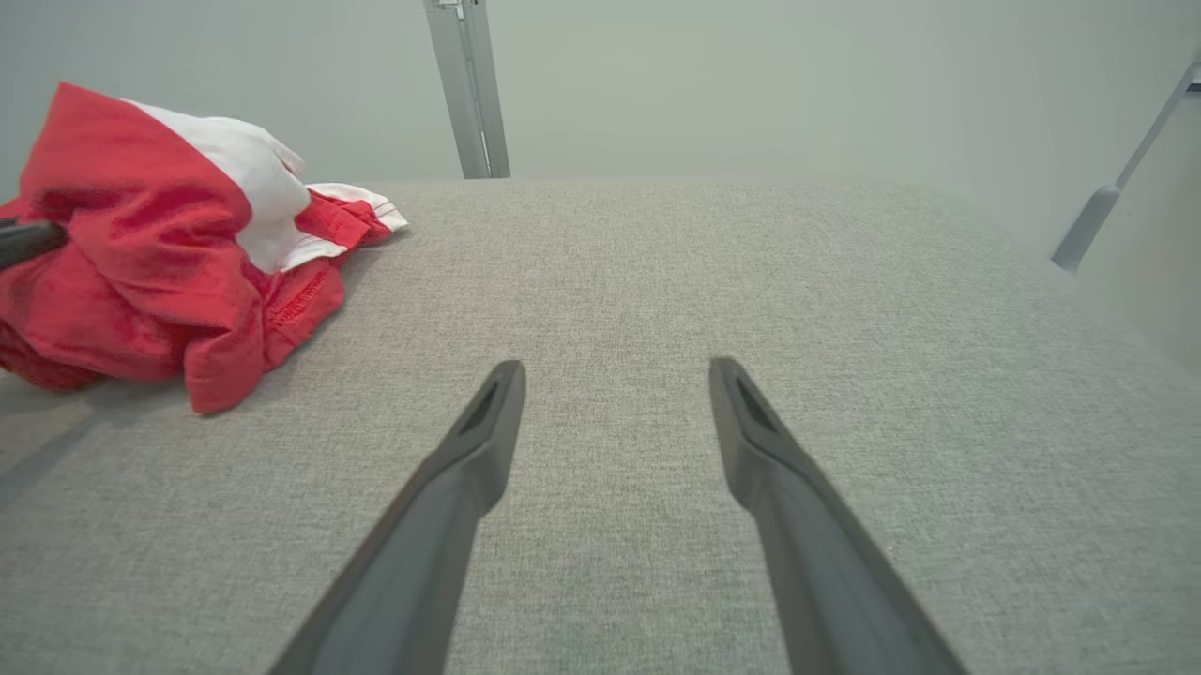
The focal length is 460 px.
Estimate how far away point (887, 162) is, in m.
0.683
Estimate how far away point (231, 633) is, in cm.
13.8
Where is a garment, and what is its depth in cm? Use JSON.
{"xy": [190, 284], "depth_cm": 18.1}
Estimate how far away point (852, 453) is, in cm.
18.1
